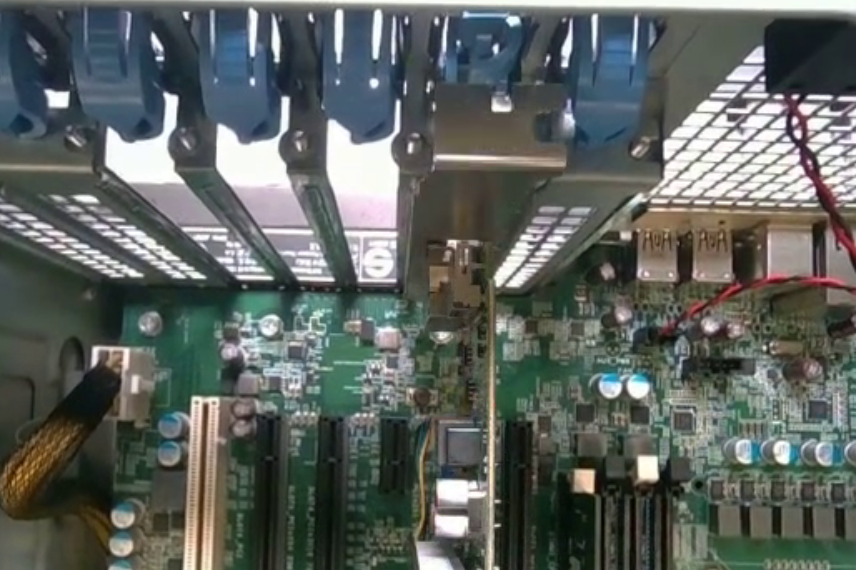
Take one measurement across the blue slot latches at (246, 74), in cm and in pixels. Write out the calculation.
Actual size ≈ 1.1 cm
Endpoints: (201, 80), (273, 71)
Size in pixels = √((273 − 201)² + (80 − 71)²) = 73 px
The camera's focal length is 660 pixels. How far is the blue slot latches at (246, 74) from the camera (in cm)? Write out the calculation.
Depth = focal length × actual size ÷ size in pixels = 660 × 1.1 ÷ 73 = 9.9 cm
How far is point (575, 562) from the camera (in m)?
0.21
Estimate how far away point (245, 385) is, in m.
0.22
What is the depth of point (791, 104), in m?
0.11
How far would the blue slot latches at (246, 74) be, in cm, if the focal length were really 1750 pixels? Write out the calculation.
Depth = focal length × actual size ÷ size in pixels = 1750 × 1.1 ÷ 73 = 26.4 cm
